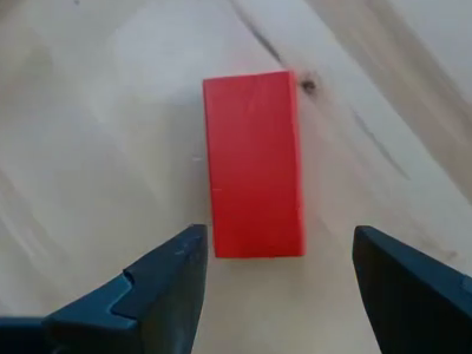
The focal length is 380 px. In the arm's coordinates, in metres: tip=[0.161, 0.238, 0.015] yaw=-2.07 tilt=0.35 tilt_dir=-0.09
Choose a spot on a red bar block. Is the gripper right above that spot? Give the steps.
Red bar block: at (253, 164)
Where the gripper would land: (290, 235)
Offset right in the picture ≈ -0.012 m
Offset up in the picture ≈ 0.023 m
Picture right, in the arm's axes = (cos(yaw), sin(yaw)) = (cos(-2.07), sin(-2.07)) = (-0.479, -0.878)
Picture up, in the arm's axes = (-sin(yaw), cos(yaw)) = (0.878, -0.479)
Move = offset right × picture right + offset up × picture up = -0.012 × (-0.479, -0.878) + 0.023 × (0.878, -0.479) = (0.026, 0.000) m
Goal = tip + move = (0.161, 0.238) + (0.026, 0.000) = (0.187, 0.238) m
Distance to move = √(0.026² + 0.000²) = 0.026 m
Lined up (within 0.02 m)? 0.026 ≥ 0.02, so no
